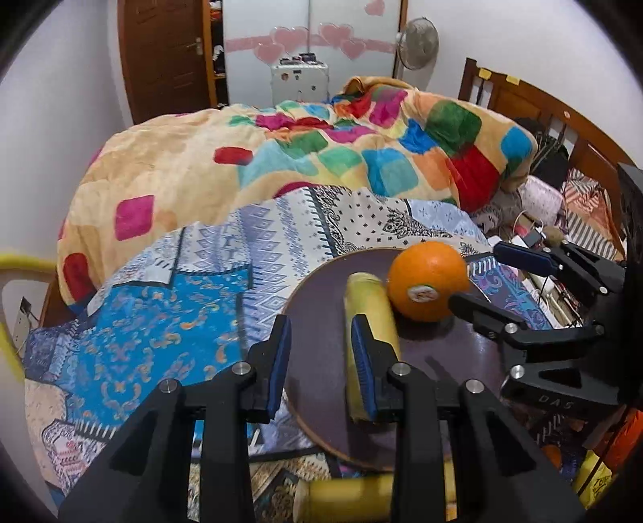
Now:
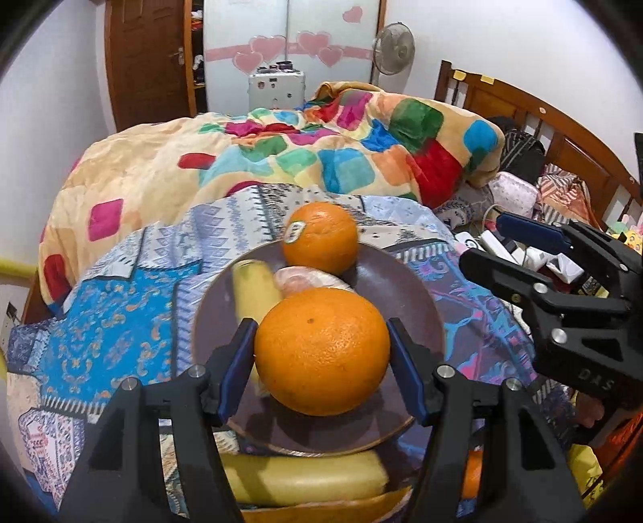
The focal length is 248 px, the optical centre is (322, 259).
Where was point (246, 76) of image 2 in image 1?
[268, 67]
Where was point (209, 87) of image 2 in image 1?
[230, 78]
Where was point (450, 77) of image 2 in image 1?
[475, 75]
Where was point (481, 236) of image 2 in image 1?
[511, 241]
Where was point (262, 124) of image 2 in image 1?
[293, 117]
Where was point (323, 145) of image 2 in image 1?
[365, 145]
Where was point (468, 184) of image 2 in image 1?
[500, 189]
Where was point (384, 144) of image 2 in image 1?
[423, 146]
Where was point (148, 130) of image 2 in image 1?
[172, 121]
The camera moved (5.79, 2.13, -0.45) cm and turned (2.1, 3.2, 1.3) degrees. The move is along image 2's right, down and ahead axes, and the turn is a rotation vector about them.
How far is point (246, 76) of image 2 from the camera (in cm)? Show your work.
In image 1: (268, 67)
Lens distortion: too large to triangulate
Depth by eye ≈ 138.5 cm
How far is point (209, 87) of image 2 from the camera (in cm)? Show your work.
In image 1: (230, 78)
Lens distortion: too large to triangulate
Depth by eye ≈ 133.7 cm
